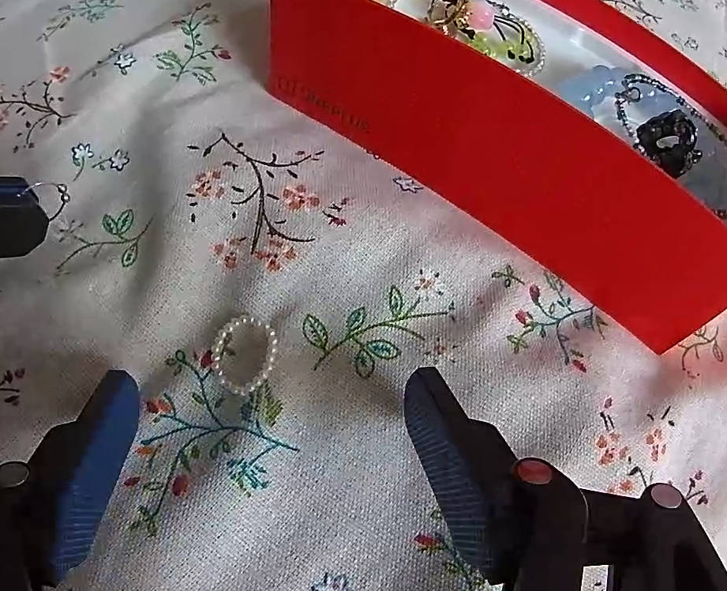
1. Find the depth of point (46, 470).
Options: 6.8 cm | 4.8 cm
6.8 cm
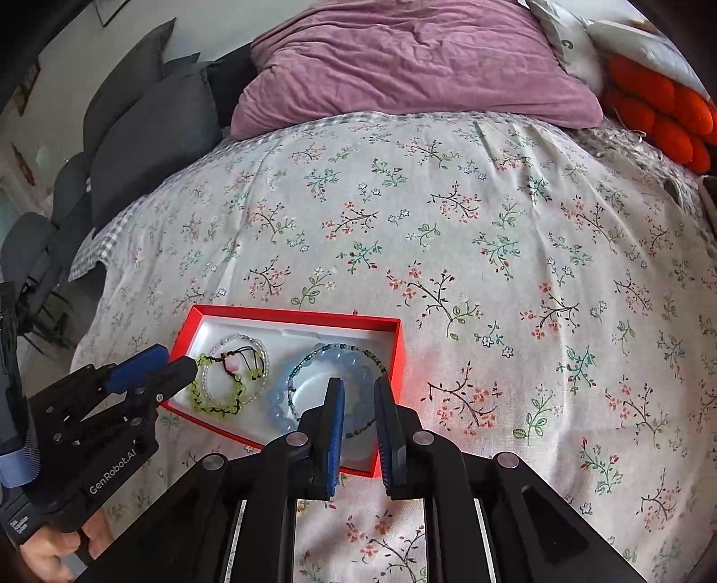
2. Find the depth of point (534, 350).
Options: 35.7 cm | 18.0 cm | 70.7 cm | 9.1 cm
18.0 cm
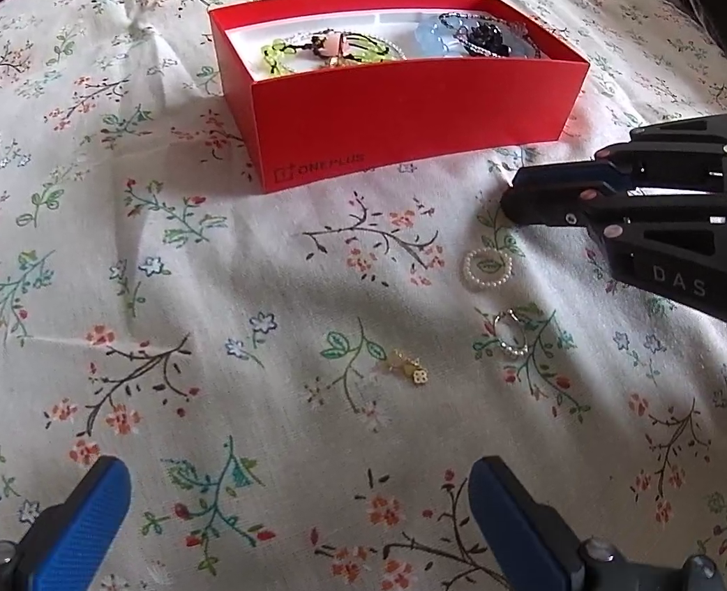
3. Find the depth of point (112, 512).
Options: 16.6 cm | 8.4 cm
8.4 cm
